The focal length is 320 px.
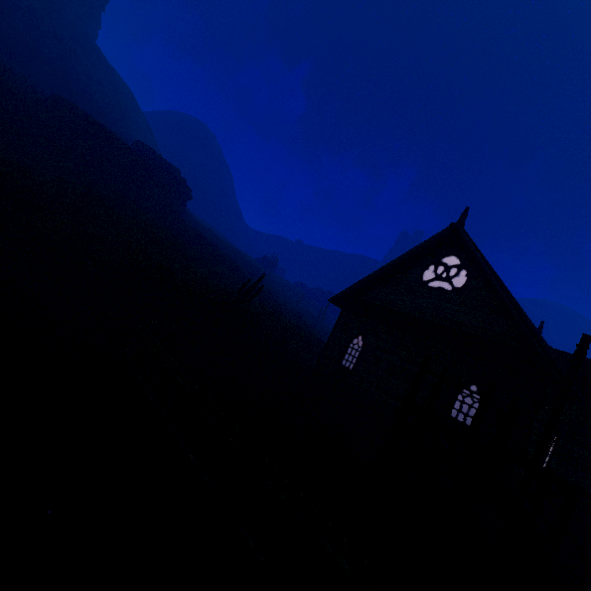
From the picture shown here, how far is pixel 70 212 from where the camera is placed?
1825 cm

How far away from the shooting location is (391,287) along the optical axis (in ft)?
54.6

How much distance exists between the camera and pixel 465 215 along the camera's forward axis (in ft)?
47.5

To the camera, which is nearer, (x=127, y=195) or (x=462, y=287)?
(x=462, y=287)

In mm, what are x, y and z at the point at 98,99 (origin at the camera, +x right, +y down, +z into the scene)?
(-31031, -30991, 50614)

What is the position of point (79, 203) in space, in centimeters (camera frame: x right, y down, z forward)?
(-1341, -577, 1997)

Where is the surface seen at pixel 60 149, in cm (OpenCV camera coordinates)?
(-1886, -1173, 2572)

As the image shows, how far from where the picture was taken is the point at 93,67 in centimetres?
5256

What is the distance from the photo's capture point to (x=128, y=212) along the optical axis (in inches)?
1040

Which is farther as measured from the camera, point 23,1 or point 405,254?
point 23,1

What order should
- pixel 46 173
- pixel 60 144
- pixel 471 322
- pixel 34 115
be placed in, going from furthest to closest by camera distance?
pixel 34 115 > pixel 60 144 > pixel 46 173 > pixel 471 322

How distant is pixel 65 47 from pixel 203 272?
157ft

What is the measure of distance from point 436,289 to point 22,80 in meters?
44.5

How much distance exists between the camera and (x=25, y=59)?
38.8 meters

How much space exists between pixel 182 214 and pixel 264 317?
3037cm

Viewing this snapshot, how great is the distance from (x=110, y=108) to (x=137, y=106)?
15.5 metres

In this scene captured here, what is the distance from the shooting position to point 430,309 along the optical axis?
14.6 m

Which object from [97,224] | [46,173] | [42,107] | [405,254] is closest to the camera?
[405,254]

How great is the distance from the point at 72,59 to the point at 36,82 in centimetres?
1476

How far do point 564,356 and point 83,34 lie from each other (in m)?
75.5

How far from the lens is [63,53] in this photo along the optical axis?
1830 inches

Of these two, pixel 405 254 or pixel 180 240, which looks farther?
pixel 180 240

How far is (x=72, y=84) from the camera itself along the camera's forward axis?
4525 cm
